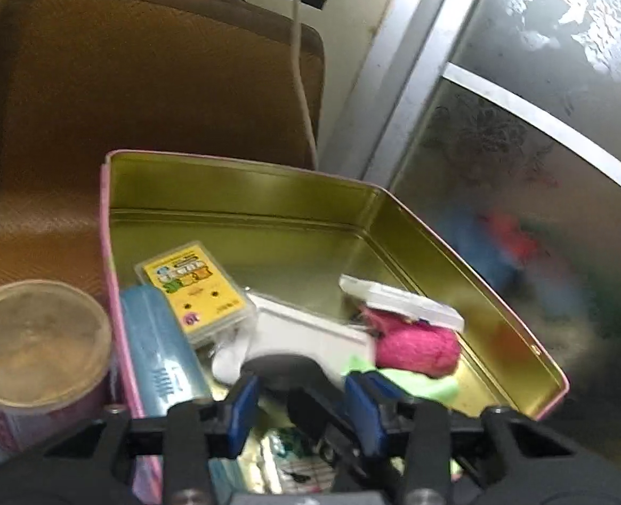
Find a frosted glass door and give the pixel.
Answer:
[564,147]

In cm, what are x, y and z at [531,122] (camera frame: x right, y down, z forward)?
(26.5, -16.1, 40.8)

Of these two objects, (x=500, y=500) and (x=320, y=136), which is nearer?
(x=500, y=500)

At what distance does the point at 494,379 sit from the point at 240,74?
1.254 ft

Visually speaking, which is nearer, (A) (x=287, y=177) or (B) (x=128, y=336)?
(B) (x=128, y=336)

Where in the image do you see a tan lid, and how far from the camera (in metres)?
(31, 344), 0.150 metres

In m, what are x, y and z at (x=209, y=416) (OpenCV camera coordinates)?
(-0.027, 0.043, 0.095)

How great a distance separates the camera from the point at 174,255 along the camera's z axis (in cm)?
28.7

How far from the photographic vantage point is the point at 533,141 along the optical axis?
0.409 meters

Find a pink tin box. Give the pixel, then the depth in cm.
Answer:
(473, 307), 35.4 cm

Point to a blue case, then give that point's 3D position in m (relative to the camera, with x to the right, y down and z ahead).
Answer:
[159,344], at (-0.072, 0.043, 0.175)

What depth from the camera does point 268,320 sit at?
26.4 cm

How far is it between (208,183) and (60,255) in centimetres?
15.0

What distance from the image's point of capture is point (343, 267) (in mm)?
429

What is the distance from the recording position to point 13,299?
16.5 centimetres

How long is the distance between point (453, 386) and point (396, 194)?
367 mm

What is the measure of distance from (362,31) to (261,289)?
0.379 m

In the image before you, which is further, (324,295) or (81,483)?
(324,295)

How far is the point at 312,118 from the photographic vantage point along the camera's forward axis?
1.487 ft

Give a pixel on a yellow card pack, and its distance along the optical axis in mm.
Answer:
[194, 292], 256 mm

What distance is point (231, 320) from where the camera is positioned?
0.244 m

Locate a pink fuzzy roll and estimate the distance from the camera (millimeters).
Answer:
[415,347], 269 millimeters

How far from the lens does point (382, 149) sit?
56.0 cm
